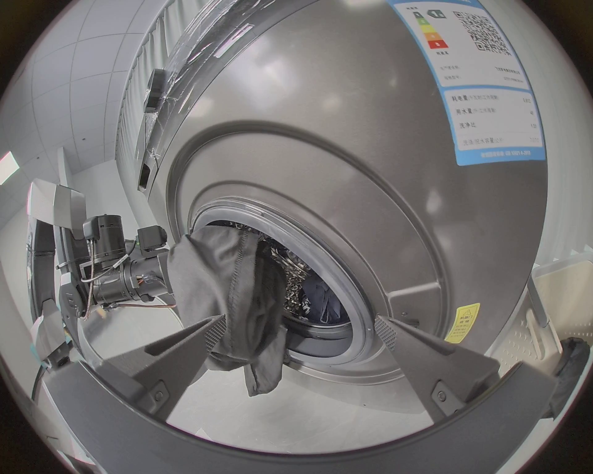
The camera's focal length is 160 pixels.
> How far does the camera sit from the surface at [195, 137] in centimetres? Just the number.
12.3
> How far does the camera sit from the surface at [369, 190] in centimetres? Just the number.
8.6
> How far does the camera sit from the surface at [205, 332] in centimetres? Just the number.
7.1
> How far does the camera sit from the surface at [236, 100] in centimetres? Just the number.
8.8
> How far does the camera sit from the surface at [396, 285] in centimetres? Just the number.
10.9
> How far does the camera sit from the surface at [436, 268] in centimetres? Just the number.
8.3
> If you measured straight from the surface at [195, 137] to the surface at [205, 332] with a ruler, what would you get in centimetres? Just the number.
16.3
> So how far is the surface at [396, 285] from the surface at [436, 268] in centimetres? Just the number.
3.4
